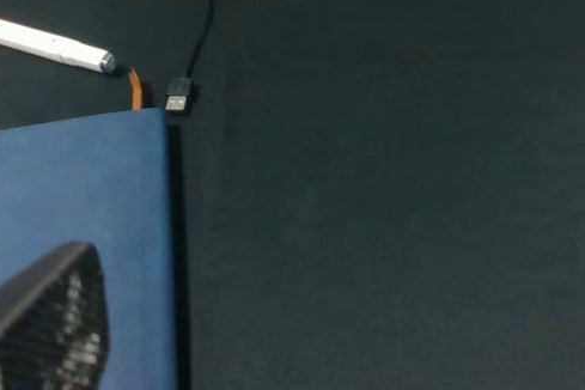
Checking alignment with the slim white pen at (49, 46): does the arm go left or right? left
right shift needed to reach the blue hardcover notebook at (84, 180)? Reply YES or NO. NO
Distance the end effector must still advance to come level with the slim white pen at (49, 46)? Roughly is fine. 376 mm
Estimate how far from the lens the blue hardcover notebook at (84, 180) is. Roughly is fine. 401 mm
